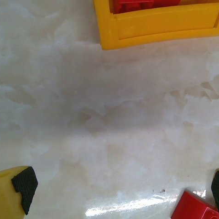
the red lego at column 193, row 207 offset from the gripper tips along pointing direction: 4.5 cm
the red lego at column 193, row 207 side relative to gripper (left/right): Right
